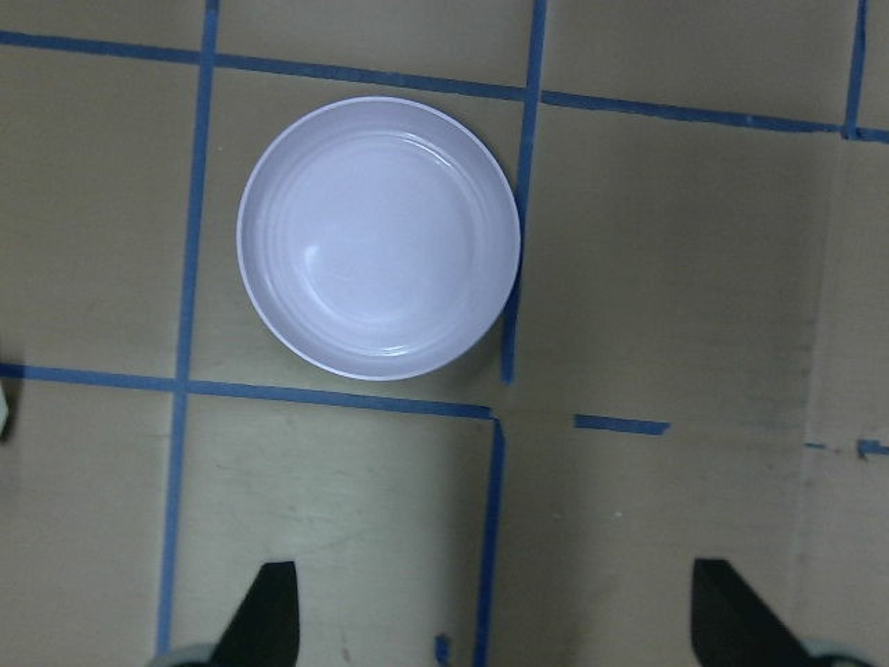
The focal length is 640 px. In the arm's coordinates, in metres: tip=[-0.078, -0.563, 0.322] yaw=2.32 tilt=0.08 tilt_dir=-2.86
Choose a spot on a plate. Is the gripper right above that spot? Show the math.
Plate: pixel (378, 218)
Spot straight below the gripper: (449, 396)
Gap right in the image: about -0.053 m
Gap up in the image: about 0.134 m
Image right, in the arm's axes = (cos(yaw), sin(yaw)) = (cos(2.32), sin(2.32)) = (-0.681, 0.732)
Image up, in the arm's axes = (-sin(yaw), cos(yaw)) = (-0.732, -0.681)
Move = gap right * image right + gap up * image up = -0.053 * (-0.681, 0.732) + 0.134 * (-0.732, -0.681) = (-0.062, -0.130) m
New position = tip + move = (-0.078, -0.563) + (-0.062, -0.130) = (-0.140, -0.693) m
Distance to move = sqrt((-0.062)^2 + (-0.130)^2) = 0.144 m
Lined up (within 0.02 m)? 0.144 >= 0.02, so no
